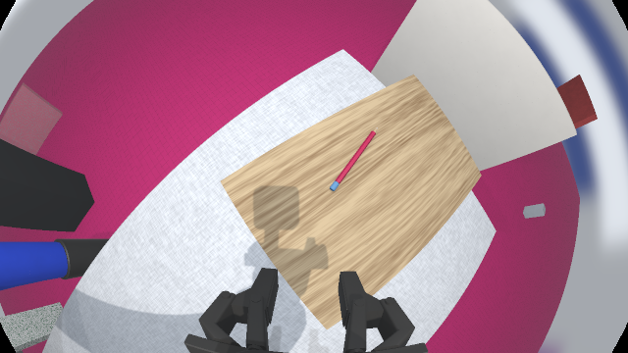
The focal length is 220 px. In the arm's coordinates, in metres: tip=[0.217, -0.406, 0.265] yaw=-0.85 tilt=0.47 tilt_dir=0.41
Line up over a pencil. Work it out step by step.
Pencil: at (352, 161)
Going straight down, the gripper lands at: (289, 245)
Error right in the picture ≈ 0.099 m
Error up in the picture ≈ 0.141 m
Picture right, in the arm's axes = (cos(yaw), sin(yaw)) = (cos(-0.85), sin(-0.85)) = (0.660, -0.751)
Picture up, in the arm's axes = (-sin(yaw), cos(yaw)) = (0.751, 0.660)
Move = error right × picture right + error up × picture up = 0.099 × (0.660, -0.751) + 0.141 × (0.751, 0.660) = (0.171, 0.019) m
New position = tip + move = (0.217, -0.406) + (0.171, 0.019) = (0.388, -0.387) m
Length of the move = √(0.171² + 0.019²) = 0.172 m
Lined up before the move (within 0.02 m)? 0.172 ≥ 0.02, so no
